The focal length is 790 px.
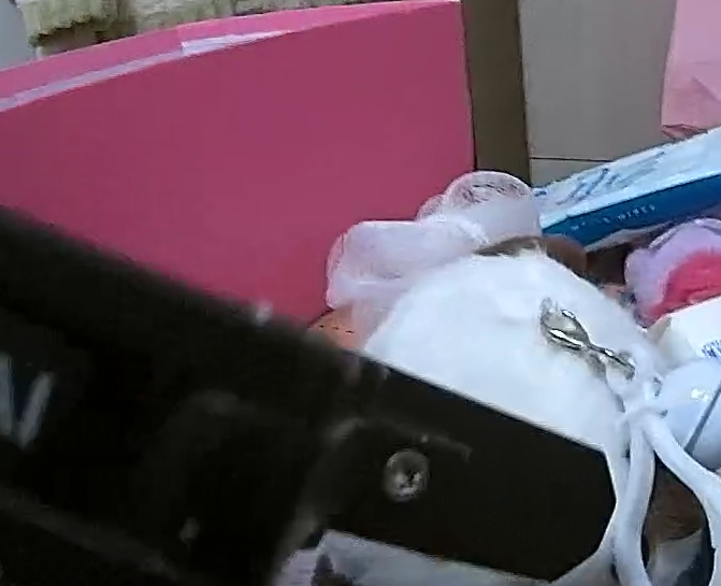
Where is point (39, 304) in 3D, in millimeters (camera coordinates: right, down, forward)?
(-23, 1, 53)

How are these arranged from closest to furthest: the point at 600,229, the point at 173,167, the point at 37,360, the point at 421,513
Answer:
the point at 37,360, the point at 421,513, the point at 173,167, the point at 600,229

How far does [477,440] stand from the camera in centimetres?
7.8

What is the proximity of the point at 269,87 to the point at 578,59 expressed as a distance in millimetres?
864

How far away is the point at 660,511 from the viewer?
121mm

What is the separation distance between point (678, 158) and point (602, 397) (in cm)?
19.7

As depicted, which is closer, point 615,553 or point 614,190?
point 615,553

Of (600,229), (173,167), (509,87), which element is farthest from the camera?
(509,87)

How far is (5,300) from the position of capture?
0.052 m

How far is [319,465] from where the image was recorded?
0.205ft

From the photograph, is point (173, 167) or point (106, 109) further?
point (173, 167)

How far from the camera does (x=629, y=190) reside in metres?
0.282

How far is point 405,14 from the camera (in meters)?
0.341

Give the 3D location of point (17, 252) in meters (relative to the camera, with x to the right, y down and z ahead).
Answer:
(-0.024, -0.003, 0.052)

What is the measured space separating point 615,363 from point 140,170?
15.5 cm

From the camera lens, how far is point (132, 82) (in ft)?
0.734

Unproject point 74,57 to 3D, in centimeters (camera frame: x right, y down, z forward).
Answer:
(-16.7, -13.6, 43.0)

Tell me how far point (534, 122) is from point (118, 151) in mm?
959

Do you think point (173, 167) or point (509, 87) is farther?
point (509, 87)

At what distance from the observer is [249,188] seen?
0.275 metres

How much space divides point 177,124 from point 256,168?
0.132 ft

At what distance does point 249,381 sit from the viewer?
5.9 centimetres
